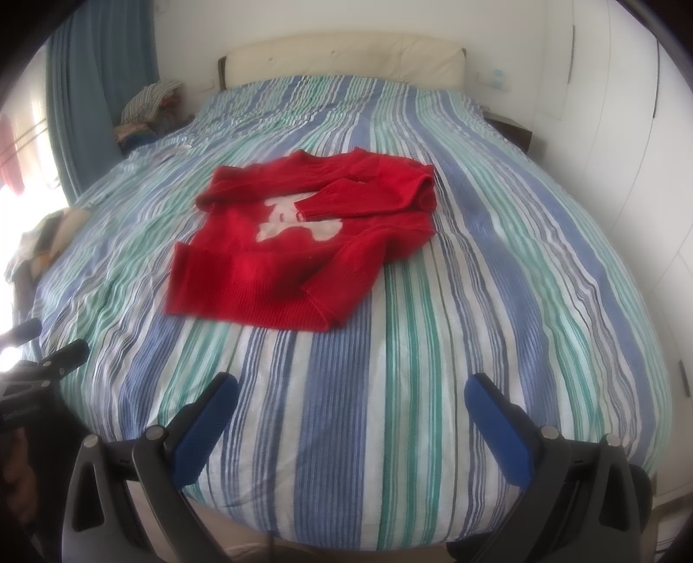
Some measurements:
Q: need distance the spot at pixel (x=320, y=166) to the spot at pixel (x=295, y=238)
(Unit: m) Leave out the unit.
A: 0.261
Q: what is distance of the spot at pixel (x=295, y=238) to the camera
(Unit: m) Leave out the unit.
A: 0.308
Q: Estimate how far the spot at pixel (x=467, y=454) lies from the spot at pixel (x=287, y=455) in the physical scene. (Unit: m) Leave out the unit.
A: 0.138
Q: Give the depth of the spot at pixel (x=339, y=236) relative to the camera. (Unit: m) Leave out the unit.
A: 0.317
